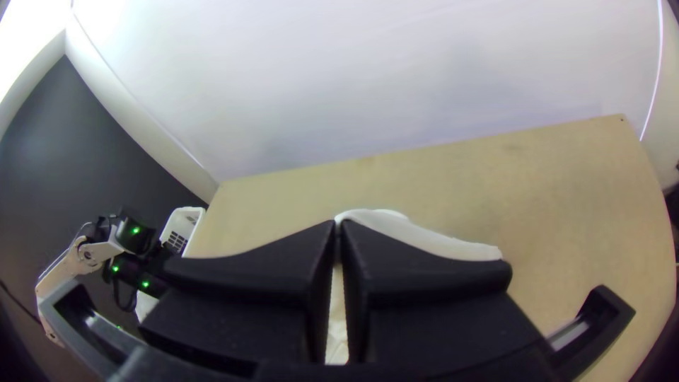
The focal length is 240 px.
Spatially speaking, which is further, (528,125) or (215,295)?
(528,125)

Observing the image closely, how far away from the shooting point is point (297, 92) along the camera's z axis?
1.974 ft

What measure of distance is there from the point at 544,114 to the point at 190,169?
5.202 feet

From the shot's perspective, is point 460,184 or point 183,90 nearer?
point 460,184

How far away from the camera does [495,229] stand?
11.49 inches

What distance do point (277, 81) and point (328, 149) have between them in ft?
0.858

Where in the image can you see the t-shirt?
(424,239)

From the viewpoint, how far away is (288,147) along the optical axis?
79.1 cm

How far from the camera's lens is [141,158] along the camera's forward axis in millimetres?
1243

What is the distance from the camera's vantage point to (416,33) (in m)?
0.408

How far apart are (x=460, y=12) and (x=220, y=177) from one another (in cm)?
120.6

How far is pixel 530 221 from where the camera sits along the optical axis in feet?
0.868

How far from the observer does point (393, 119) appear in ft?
1.937

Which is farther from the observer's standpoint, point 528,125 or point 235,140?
point 235,140

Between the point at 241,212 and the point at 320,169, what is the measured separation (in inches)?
10.64

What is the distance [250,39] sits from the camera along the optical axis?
0.501 metres

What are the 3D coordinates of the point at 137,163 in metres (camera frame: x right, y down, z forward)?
(-1.359, 0.006, 1.212)

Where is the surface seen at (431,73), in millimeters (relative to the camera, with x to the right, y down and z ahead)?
(193, -188, 463)
